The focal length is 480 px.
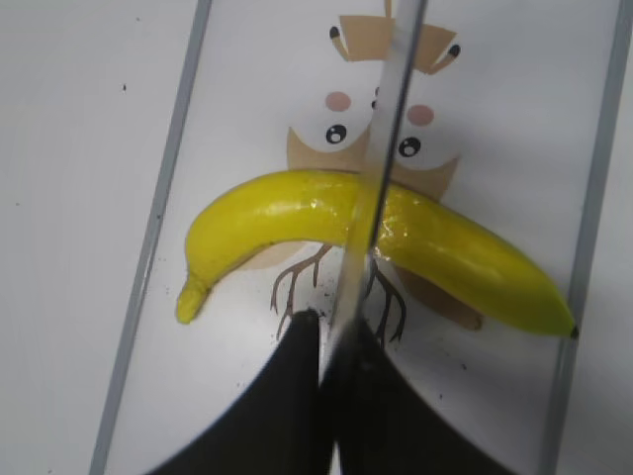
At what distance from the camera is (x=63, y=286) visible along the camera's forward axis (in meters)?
0.274

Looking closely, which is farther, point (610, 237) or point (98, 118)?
point (98, 118)

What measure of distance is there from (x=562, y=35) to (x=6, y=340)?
339 mm

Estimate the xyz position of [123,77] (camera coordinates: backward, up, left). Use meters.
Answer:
(-0.275, 0.082, 0.110)

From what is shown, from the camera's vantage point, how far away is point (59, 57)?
0.280 meters

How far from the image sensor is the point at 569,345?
23.4cm

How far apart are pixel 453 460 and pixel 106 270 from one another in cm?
24.8

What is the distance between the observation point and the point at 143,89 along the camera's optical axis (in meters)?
0.273

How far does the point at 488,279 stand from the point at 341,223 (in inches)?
2.65

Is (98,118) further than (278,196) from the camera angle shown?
Yes

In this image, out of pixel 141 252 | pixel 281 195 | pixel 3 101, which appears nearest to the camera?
pixel 281 195

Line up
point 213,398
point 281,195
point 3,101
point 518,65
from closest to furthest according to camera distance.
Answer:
point 213,398 < point 281,195 < point 518,65 < point 3,101

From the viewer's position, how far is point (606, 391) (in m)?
0.237

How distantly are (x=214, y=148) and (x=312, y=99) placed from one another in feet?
0.193

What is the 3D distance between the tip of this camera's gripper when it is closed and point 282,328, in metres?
0.133

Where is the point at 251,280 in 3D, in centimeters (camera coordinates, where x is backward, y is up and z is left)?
(-25.4, -3.0, 3.5)

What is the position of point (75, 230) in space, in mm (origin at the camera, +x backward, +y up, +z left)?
(-275, -4, 137)

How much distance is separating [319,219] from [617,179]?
5.83 inches

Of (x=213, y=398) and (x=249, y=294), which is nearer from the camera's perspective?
(x=213, y=398)

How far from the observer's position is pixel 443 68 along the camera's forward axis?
0.808ft

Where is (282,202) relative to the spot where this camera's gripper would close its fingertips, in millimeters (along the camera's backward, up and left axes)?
(-101, 42, 19)

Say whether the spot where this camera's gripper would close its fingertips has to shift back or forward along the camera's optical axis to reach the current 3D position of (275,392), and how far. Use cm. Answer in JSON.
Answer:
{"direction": "back", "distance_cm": 3.4}

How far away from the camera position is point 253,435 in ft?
0.242

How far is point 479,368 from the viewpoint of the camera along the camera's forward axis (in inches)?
9.36

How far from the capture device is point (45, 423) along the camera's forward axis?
272 millimetres

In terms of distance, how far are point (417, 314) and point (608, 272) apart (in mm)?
94

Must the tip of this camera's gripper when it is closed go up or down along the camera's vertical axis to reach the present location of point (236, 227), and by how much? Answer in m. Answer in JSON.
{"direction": "up", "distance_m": 0.031}
